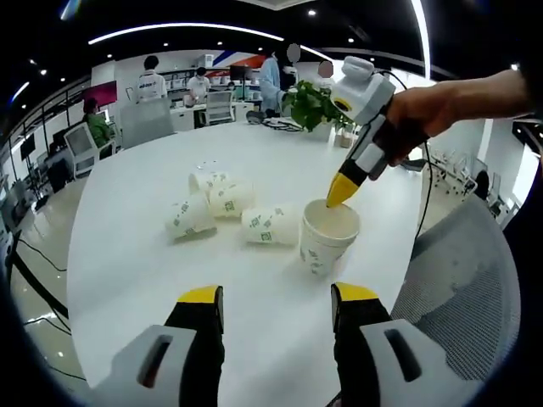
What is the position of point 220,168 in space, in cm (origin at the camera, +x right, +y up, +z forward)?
(-16.8, 10.6, 52.0)

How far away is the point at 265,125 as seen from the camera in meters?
1.091

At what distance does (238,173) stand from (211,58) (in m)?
5.490

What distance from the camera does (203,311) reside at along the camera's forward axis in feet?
0.235

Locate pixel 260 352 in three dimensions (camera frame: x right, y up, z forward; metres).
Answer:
(-0.018, -0.171, 0.152)

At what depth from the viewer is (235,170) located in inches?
20.12

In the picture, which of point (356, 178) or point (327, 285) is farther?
point (327, 285)

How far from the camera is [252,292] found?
8.63 inches

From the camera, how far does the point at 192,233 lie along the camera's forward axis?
0.975 ft

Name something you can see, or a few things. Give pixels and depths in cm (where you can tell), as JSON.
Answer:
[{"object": "upright cup", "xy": [327, 236]}, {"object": "white bench", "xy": [136, 262], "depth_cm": 22.4}]

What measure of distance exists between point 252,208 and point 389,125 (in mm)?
249

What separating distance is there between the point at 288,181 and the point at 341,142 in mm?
532

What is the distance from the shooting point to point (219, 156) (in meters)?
0.605

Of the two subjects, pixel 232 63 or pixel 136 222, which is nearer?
pixel 136 222

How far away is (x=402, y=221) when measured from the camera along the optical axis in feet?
1.197

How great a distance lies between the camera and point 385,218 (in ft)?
1.224

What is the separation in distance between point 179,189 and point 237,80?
4336mm

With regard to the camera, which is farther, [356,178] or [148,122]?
[148,122]
